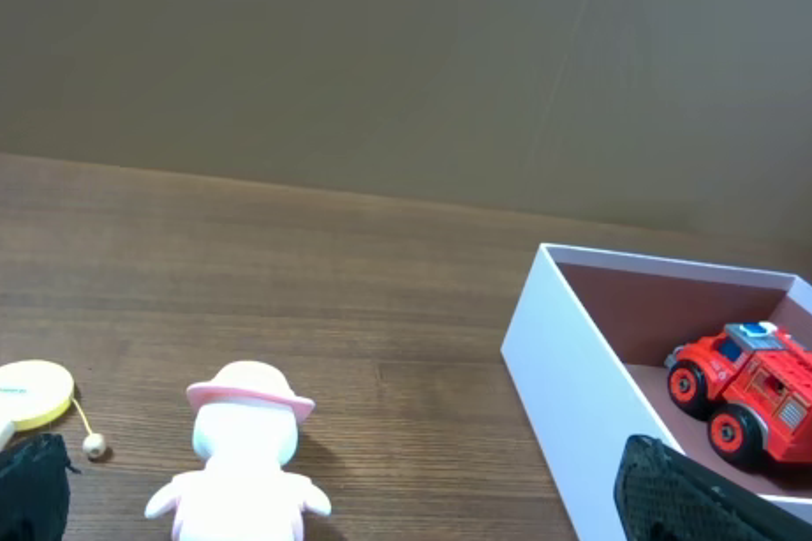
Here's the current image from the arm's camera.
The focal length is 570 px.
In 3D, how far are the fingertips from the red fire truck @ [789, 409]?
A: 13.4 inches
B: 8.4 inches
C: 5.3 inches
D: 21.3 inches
A
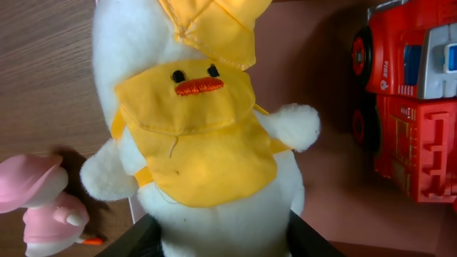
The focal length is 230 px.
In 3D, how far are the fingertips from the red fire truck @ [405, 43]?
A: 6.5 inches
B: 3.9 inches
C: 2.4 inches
B
